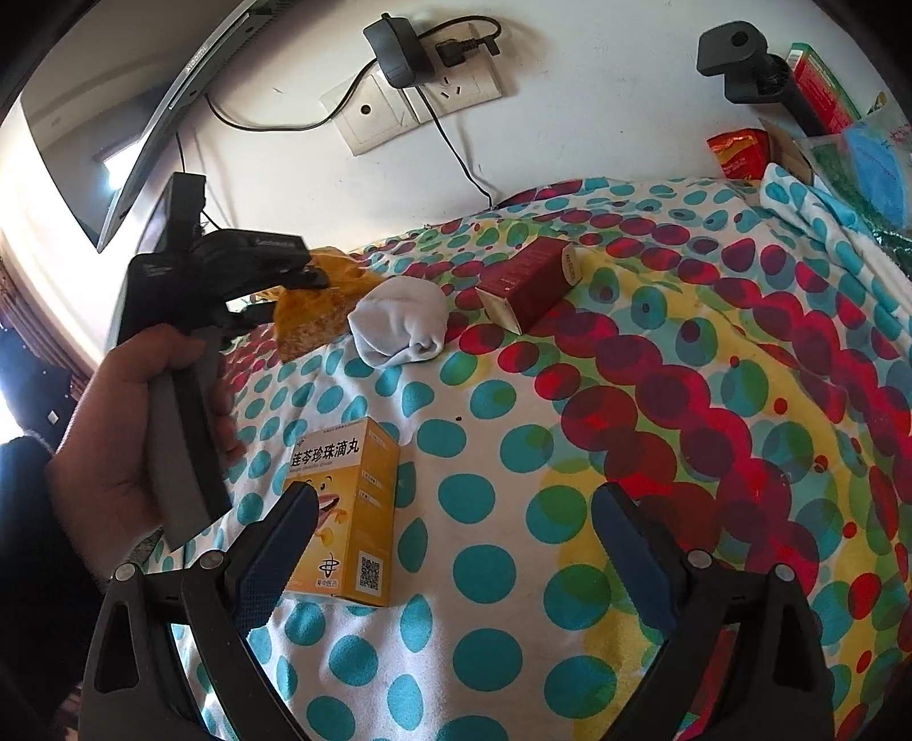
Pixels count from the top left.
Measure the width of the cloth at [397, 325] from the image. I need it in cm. Around 6.0 cm across.
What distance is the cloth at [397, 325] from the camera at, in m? 0.200 m, roughly.
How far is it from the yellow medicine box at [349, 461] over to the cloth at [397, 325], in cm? ~8.8 cm
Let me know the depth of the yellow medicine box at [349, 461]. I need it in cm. It's roughly 14.7 cm from the lens.
